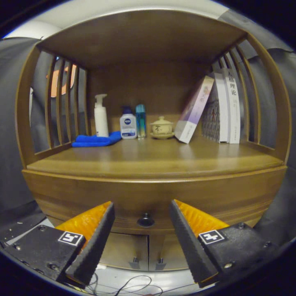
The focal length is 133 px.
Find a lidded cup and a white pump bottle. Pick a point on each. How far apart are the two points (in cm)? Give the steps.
Lidded cup: pixel (161, 127), depth ≈ 42.2 cm
White pump bottle: pixel (100, 115), depth ≈ 43.9 cm
Difference in the image plane ≈ 21.6 cm
Depth difference = 43.9 − 42.2 = 1.7 cm
Distance = √(difference in the image plane² + depth difference²) = √(21.6² + 1.7²) = 21.7 cm
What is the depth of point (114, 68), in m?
0.445
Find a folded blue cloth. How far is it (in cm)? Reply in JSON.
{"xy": [95, 140], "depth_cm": 38.7}
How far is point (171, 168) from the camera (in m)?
0.187
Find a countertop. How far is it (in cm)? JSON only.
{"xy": [158, 158], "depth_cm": 24.1}
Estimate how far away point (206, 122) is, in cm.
42.3
